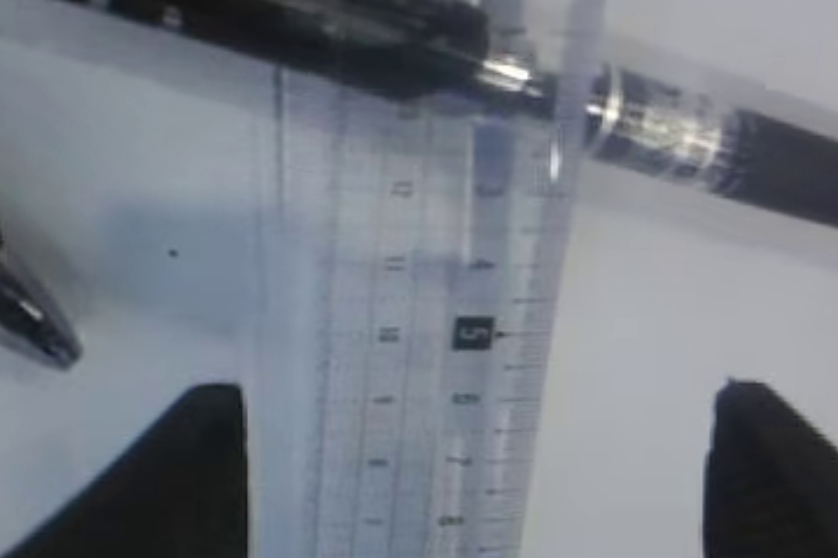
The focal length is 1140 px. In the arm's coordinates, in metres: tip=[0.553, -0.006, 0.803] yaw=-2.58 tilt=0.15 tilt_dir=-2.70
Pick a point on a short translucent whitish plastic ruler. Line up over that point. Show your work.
Short translucent whitish plastic ruler: at (428, 208)
Spot straight below the gripper: (443, 326)
Offset right in the image ≈ -0.002 m
Offset up in the image ≈ 0.017 m
Image right, in the arm's axes = (cos(yaw), sin(yaw)) = (cos(-2.58), sin(-2.58)) = (-0.846, -0.533)
Image up, in the arm's axes = (-sin(yaw), cos(yaw)) = (0.533, -0.846)
Move = offset right · image right + offset up · image up = -0.002 · (-0.846, -0.533) + 0.017 · (0.533, -0.846) = (0.011, -0.013) m
New position = tip + move = (0.553, -0.006) + (0.011, -0.013) = (0.564, -0.019) m
Distance to move = √(0.011² + (-0.013)²) = 0.017 m
Lined up already (within 0.02 m)? 0.017 < 0.02, so yes
